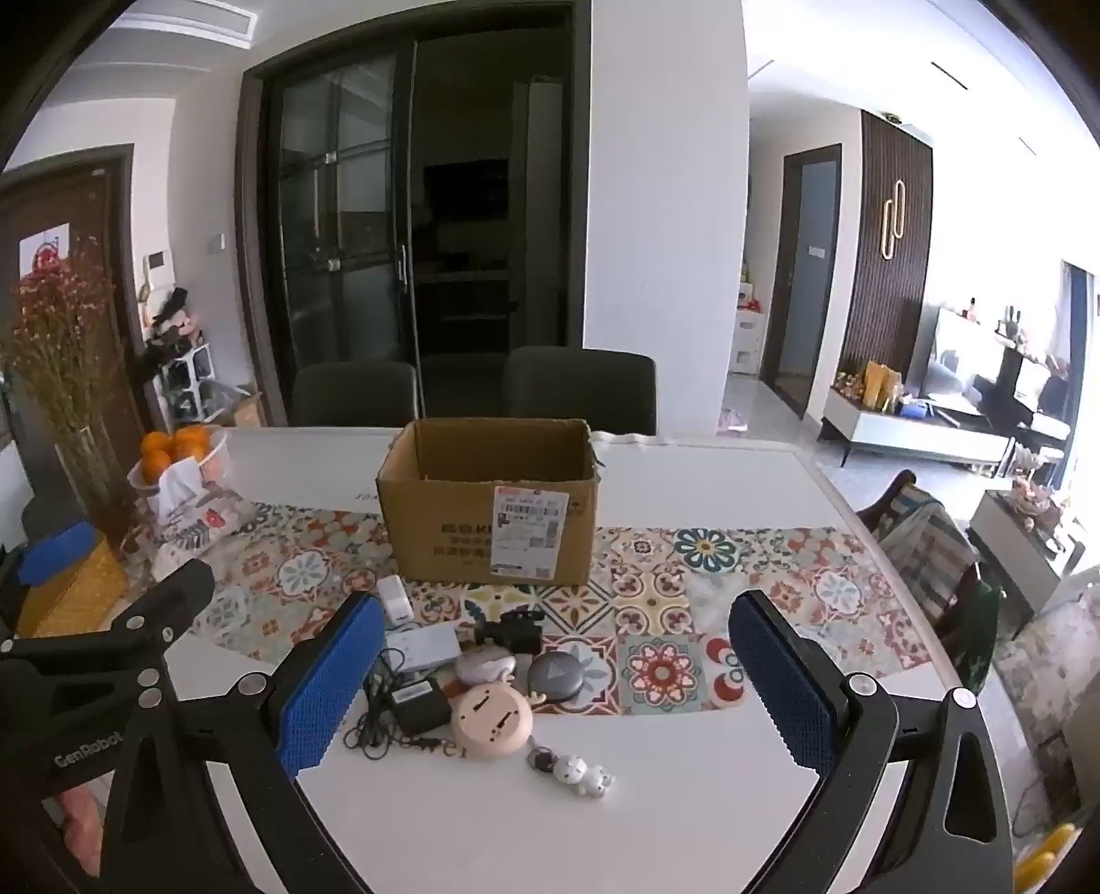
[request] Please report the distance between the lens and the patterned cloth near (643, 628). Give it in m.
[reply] 0.449
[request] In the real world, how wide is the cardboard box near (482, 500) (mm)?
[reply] 232
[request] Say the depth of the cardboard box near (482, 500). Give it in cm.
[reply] 43.0
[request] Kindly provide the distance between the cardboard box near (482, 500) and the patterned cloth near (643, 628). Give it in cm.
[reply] 22.8
